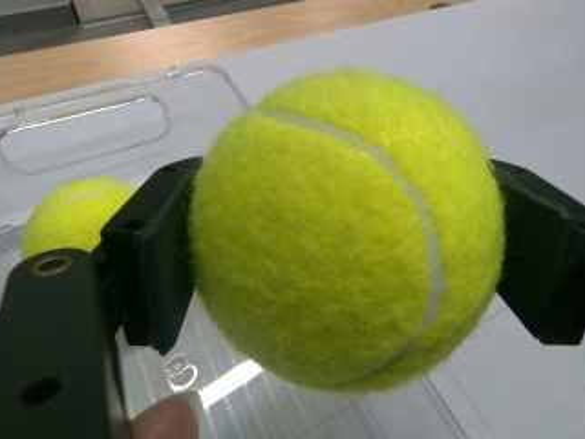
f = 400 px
depth of pixel (578, 86) -> about 37.1 centimeters
Quick one: pixel (28, 180) or pixel (408, 202), which is farther out from the camera? -> pixel (28, 180)
So which is further, pixel (11, 125) or pixel (214, 246)? -> pixel (11, 125)
Estimate the distance that separates pixel (578, 86) and pixel (331, 251). -> about 43.1 centimeters
How far away from the viewer does pixel (554, 233) sit? -> about 7.8 centimeters
Estimate how far from the lens pixel (331, 251) is. -> about 6.7 centimeters
How far apart, point to point, are pixel (408, 202) and pixel (214, 246)? -> about 3.8 centimeters
